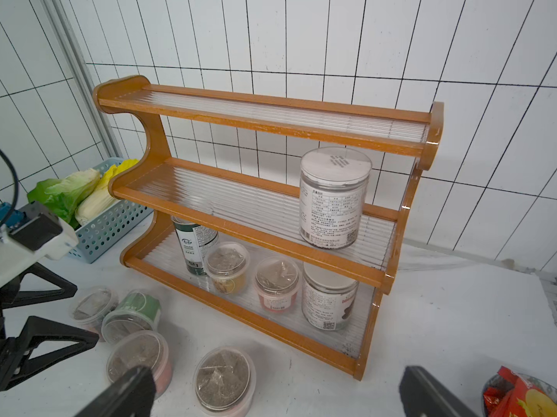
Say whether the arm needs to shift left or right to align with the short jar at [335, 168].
Right.

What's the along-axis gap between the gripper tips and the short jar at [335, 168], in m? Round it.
0.24 meters.

